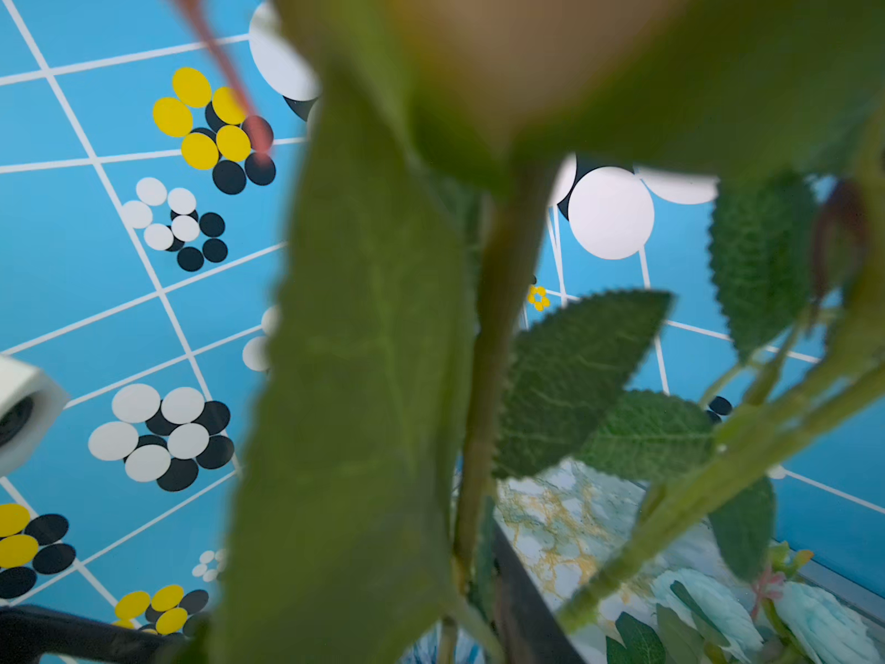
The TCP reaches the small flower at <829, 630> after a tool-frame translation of twenty-nine centimetres to the right, twenty-one centimetres down and eight centimetres forward.
